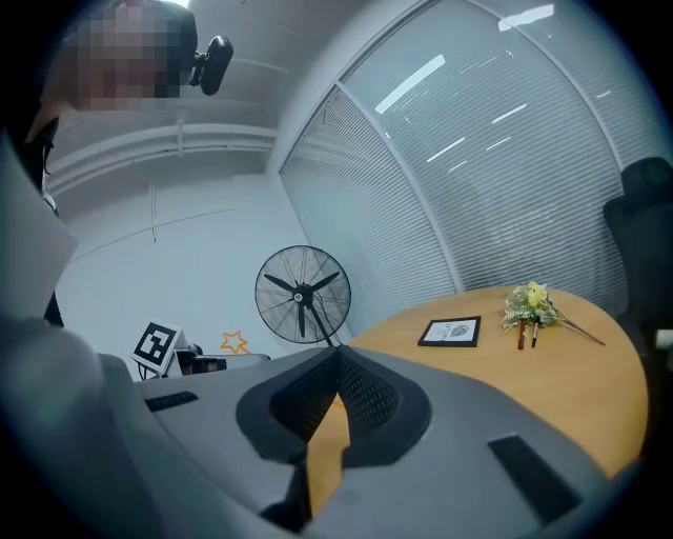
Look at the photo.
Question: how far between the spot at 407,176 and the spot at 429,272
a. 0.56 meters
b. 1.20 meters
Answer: a

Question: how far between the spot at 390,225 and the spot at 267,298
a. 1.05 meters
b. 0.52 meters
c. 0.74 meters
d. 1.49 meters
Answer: a

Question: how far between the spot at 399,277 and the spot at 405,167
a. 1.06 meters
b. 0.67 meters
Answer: b

